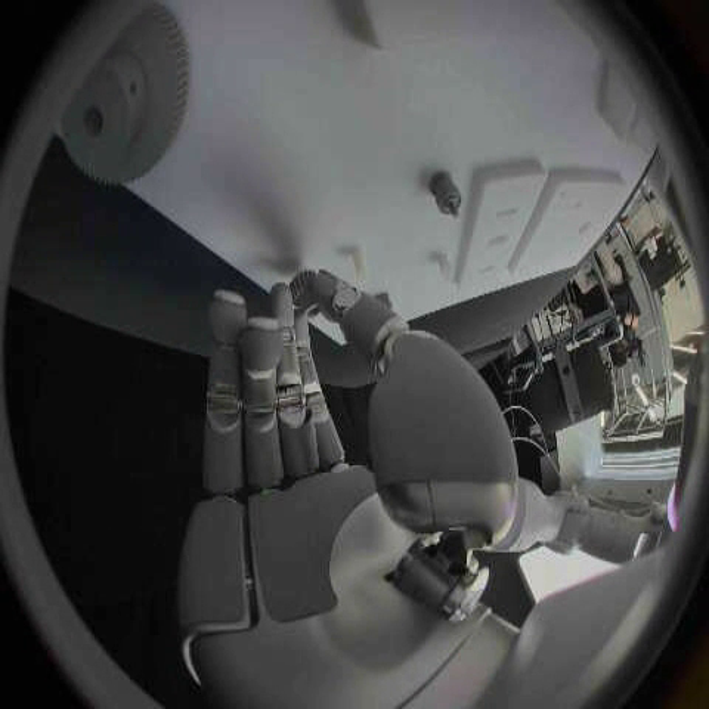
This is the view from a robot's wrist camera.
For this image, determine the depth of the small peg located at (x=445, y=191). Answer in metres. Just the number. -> 0.083
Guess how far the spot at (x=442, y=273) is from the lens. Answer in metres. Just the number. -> 0.156
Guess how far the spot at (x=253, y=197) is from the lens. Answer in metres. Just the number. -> 0.083
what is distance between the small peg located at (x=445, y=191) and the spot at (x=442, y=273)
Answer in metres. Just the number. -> 0.080
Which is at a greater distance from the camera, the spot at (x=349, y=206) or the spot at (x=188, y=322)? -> spot at (x=188, y=322)
